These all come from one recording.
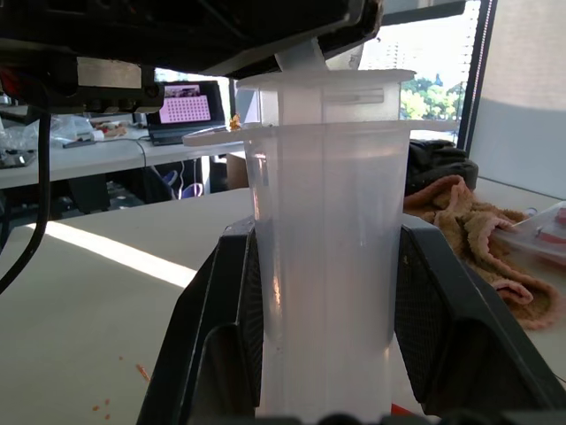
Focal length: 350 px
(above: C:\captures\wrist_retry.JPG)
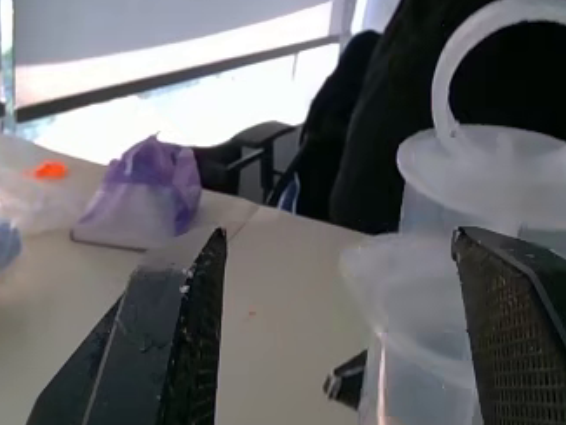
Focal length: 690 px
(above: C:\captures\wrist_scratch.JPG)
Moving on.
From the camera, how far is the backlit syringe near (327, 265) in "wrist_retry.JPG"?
Maybe 3.1in.
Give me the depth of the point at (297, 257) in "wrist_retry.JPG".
It's 3.1in away.
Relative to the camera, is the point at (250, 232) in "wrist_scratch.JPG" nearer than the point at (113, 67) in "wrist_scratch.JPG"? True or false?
True
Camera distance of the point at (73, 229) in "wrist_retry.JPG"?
It's roughly 19.4in from the lens.
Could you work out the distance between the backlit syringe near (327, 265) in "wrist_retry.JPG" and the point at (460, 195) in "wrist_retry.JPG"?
My estimate is 18.6in.
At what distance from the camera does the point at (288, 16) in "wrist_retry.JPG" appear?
It's roughly 2.4in from the lens.
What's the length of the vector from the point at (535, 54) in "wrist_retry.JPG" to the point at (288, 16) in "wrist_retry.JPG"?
That's roughly 35.9in.
